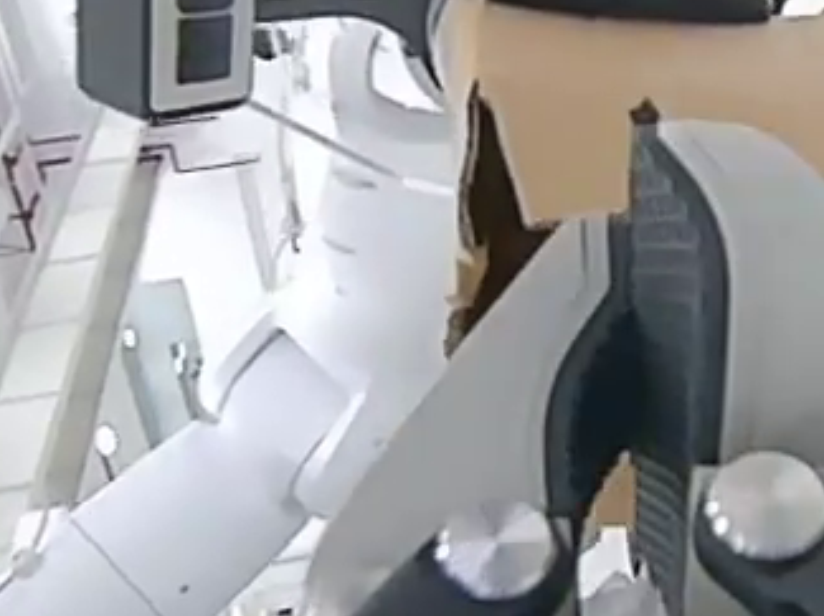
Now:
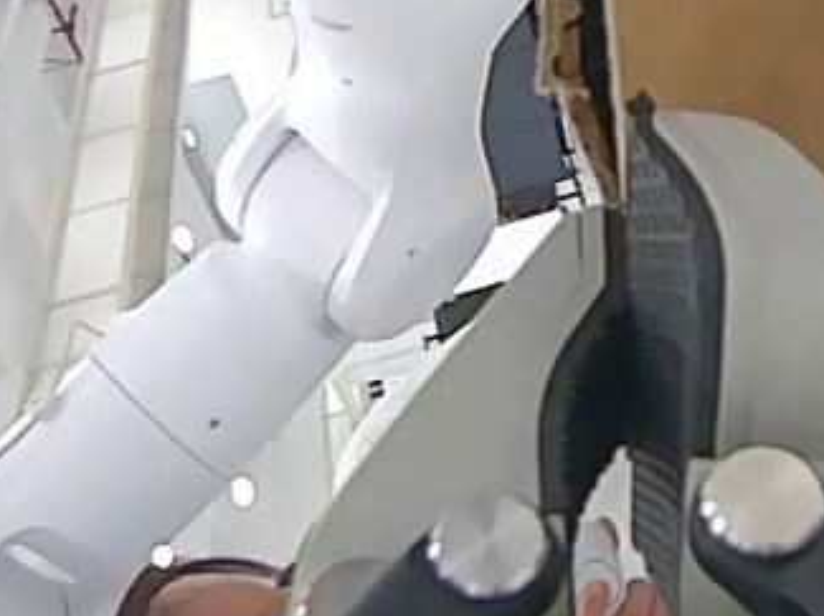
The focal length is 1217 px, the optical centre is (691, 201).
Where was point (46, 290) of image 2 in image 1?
out of view
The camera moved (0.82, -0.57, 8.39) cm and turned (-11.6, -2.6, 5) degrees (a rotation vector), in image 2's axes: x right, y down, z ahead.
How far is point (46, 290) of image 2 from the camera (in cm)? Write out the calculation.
In image 1: out of view, so can't triangulate
Depth ≈ 583.4 cm
